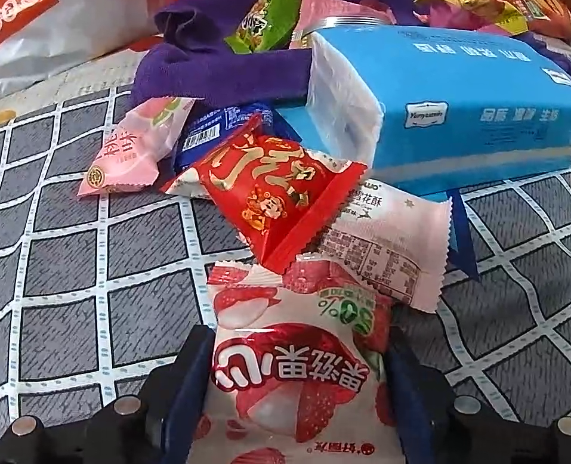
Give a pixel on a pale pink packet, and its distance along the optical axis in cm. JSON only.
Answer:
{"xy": [386, 238], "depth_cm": 13.1}

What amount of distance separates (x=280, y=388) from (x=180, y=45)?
273 mm

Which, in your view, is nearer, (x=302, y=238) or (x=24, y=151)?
(x=302, y=238)

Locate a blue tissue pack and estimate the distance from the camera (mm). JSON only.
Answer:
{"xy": [457, 107], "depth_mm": 126}

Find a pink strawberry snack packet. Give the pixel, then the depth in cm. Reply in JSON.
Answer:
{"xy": [296, 364], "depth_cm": 9.2}

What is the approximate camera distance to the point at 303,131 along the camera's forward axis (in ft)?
0.647

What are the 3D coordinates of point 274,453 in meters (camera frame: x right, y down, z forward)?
(-0.003, 0.058, 0.085)

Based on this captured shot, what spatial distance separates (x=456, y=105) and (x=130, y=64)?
0.282 m

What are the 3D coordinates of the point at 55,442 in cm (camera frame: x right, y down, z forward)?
(-5.4, 4.8, 6.2)

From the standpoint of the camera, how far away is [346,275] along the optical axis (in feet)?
0.350

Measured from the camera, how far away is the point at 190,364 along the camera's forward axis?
9.0 cm

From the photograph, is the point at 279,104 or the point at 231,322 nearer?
the point at 231,322

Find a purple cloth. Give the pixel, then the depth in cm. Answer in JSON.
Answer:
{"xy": [213, 71], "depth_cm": 18.5}

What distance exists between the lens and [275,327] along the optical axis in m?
0.097

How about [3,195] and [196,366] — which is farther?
[3,195]

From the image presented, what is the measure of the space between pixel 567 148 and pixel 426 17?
0.778ft

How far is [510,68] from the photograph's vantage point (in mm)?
145

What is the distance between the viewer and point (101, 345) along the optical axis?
119 mm

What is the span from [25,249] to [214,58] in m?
0.140

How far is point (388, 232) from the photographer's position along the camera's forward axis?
13.2 centimetres

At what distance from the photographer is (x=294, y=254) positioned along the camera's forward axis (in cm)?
12.5
